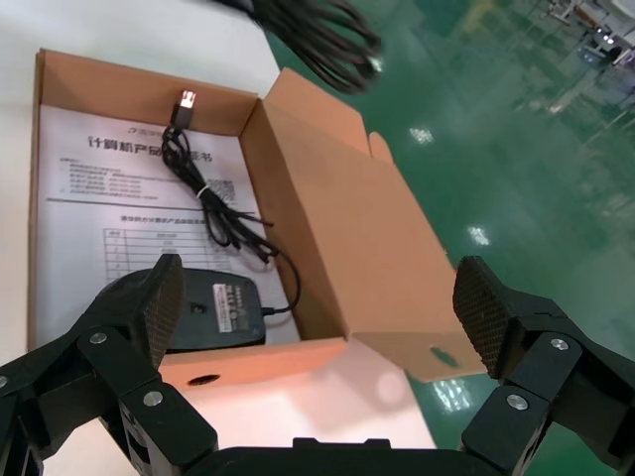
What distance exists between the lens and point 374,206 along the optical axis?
419mm

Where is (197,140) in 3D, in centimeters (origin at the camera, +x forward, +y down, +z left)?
(38.9, -8.9, 10.9)

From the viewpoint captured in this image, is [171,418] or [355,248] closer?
[171,418]

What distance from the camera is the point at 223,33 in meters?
0.560

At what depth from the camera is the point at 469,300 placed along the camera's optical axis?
0.463 feet

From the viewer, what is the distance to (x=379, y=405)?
0.348m

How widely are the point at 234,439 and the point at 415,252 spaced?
241 millimetres

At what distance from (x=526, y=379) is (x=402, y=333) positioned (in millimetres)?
250

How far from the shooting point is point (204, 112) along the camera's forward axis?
1.246ft

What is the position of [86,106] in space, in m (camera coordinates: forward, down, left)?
(0.339, -0.106, 0.186)

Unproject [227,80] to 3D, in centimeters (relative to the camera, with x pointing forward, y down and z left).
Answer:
(50.2, -18.4, 10.6)

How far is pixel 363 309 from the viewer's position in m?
0.319

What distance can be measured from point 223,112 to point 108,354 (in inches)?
12.97

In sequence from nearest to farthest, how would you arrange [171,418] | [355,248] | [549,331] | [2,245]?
[171,418] → [549,331] → [2,245] → [355,248]

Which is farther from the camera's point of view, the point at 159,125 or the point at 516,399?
the point at 159,125

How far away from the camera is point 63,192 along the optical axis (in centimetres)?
29.2

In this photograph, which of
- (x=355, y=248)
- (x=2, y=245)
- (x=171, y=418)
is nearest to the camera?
(x=171, y=418)

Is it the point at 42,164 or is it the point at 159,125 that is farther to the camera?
the point at 159,125

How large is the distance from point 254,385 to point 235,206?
151 millimetres

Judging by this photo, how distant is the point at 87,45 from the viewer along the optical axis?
0.408 metres

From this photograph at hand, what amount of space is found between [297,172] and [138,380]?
28.9 cm

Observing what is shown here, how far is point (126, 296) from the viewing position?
0.378 ft

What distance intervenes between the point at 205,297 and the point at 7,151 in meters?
0.183
